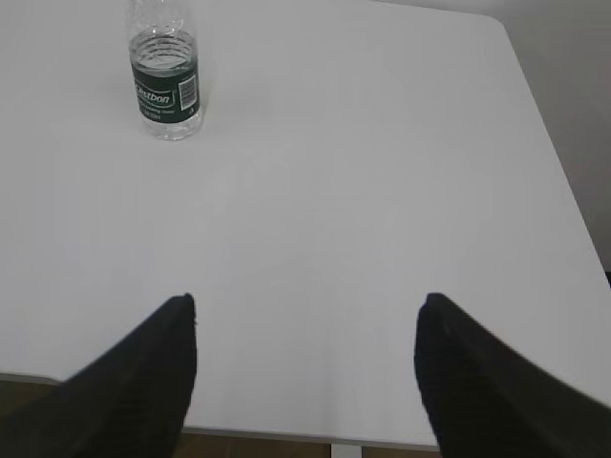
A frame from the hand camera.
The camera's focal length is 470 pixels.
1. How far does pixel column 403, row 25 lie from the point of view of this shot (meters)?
0.662 m.
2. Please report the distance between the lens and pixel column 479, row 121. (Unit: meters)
0.551 m.
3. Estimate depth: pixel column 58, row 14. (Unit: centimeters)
56.7 cm.
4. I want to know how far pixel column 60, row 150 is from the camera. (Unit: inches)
17.5 in.
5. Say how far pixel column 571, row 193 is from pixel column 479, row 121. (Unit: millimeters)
127 mm.
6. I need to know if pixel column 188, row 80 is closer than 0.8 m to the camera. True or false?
True.
